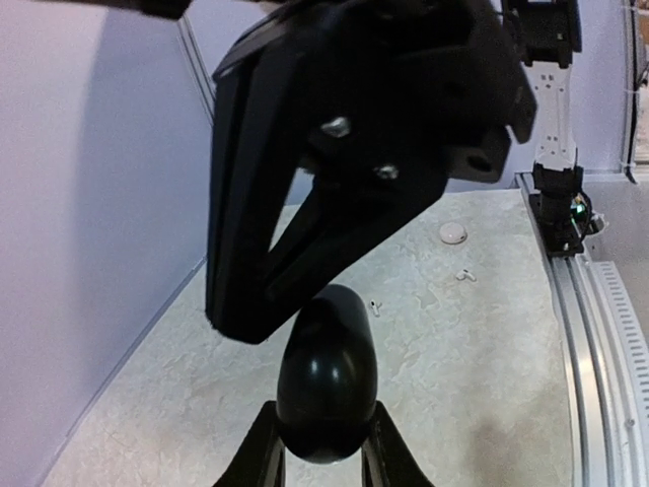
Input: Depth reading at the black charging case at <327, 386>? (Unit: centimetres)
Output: 6.9 cm
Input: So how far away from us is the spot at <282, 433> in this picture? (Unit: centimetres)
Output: 7.1 cm
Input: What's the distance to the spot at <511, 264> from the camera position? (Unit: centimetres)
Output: 50.2 cm
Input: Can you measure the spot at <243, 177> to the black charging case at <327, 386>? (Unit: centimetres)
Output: 5.2 cm
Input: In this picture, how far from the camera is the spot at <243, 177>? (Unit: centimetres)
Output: 8.1 cm
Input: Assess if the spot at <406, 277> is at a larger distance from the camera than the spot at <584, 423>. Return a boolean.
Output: true
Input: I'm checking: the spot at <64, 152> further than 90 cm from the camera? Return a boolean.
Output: false
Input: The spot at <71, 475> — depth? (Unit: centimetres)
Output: 35.2 cm
